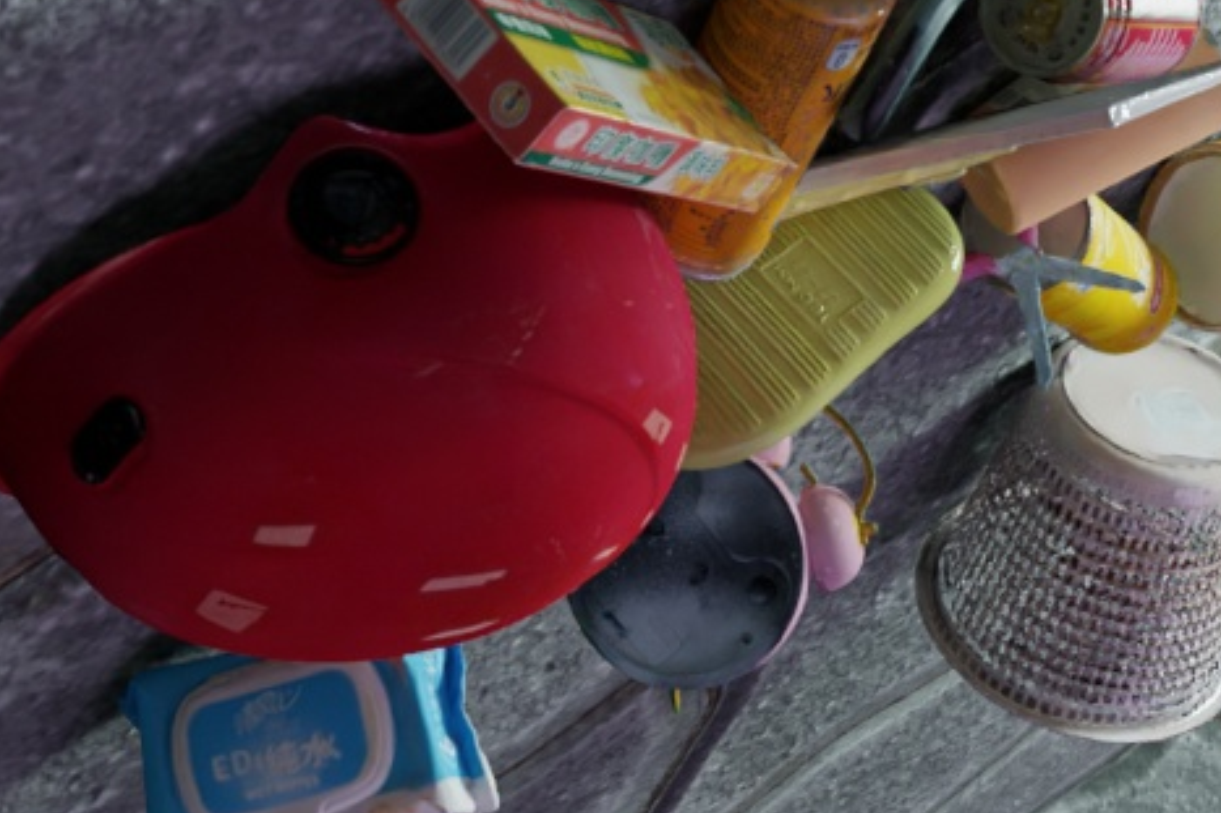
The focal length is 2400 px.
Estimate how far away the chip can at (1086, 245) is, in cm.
127.9
